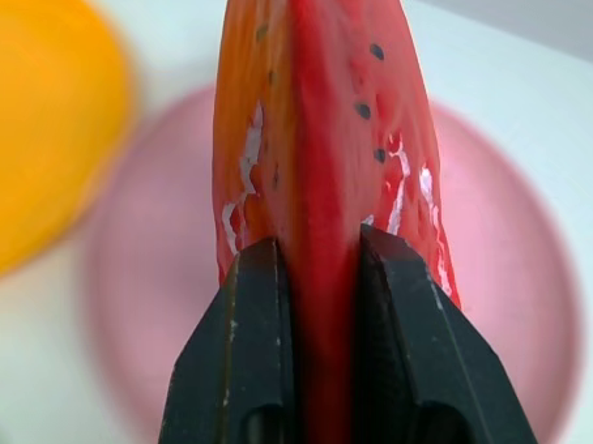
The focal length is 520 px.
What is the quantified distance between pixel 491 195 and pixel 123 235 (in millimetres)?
165

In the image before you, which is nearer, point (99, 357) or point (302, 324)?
point (302, 324)

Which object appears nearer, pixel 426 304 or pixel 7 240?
pixel 426 304

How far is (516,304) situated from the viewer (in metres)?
0.218

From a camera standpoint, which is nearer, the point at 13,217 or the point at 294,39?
the point at 294,39

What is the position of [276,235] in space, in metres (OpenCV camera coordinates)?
(-0.003, 0.002, 0.083)

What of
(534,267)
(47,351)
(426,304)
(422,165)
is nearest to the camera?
(426,304)

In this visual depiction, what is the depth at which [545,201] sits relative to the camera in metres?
0.275

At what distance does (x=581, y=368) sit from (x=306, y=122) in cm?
20.4

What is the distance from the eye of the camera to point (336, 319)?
0.241 feet

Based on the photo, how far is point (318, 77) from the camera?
80 millimetres

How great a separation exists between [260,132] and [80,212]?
0.429ft

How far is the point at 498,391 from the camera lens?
0.062 meters

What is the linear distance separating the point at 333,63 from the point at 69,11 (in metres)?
0.227

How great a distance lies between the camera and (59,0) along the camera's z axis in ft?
0.842

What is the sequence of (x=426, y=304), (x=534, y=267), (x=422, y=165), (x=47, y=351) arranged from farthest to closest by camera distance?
(x=534, y=267)
(x=47, y=351)
(x=422, y=165)
(x=426, y=304)

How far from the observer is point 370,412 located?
70 mm

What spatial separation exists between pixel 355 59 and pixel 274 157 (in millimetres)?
22

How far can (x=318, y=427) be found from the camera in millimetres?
69

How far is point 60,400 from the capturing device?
0.174m

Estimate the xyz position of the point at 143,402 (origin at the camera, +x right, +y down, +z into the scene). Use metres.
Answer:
(-0.054, 0.063, 0.177)

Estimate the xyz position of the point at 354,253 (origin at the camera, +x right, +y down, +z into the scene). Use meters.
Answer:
(0.009, 0.005, 0.077)

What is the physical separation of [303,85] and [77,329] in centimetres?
14.9
